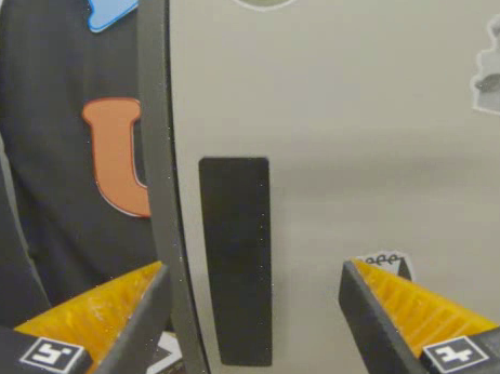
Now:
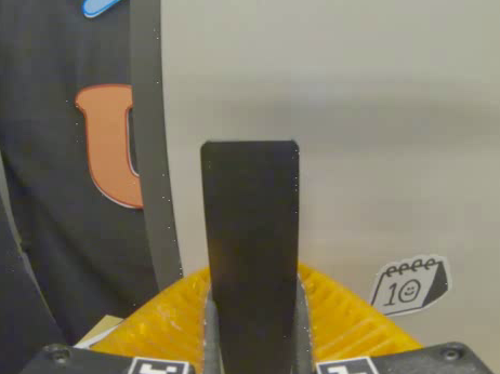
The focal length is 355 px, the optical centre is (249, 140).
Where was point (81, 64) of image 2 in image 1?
[88, 77]
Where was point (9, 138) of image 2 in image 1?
[17, 148]
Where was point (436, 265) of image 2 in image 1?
[398, 260]
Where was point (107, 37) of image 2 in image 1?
[113, 52]
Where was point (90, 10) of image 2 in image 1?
[95, 25]
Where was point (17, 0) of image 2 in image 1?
[24, 13]
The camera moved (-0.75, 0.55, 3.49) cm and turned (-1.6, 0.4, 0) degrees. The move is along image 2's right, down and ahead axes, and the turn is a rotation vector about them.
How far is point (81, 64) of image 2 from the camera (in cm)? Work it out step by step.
Same point in image 1: (88, 77)
Lens distortion: too large to triangulate
Depth: about 73.1 cm
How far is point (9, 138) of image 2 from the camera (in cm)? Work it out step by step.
Same point in image 1: (17, 148)
Lens distortion: too large to triangulate
Depth: about 73.2 cm
